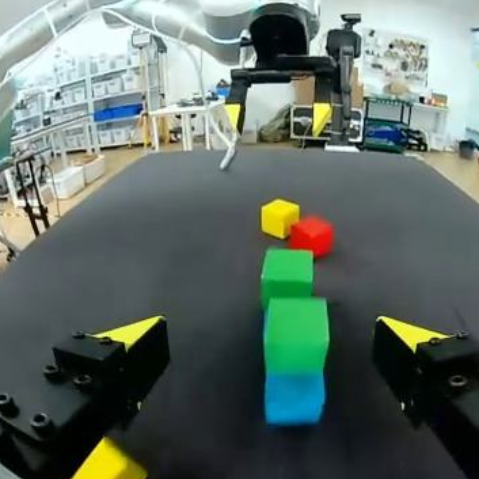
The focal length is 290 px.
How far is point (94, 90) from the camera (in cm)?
382.5
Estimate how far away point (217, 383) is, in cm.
15.7
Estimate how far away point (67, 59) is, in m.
3.481
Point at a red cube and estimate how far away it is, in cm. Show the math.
Location: (310, 234)
Edges: (292, 228), (331, 242)
Size in pixels = √((331 − 292)² + (242 − 228)²) = 41 px
True size ≈ 4.0 cm
Depth = focal length × true size / size in pixels = 290 × 4.0 / 41 = 28.3 cm
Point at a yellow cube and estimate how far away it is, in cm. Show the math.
Location: (280, 213)
Edges: (280, 200), (280, 238)
Size in pixels = 238 − 200 = 38 px
True size ≈ 4.3 cm
Depth = focal length × true size / size in pixels = 290 × 4.3 / 38 = 32.8 cm
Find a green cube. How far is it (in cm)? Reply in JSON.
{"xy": [297, 326], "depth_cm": 12.6}
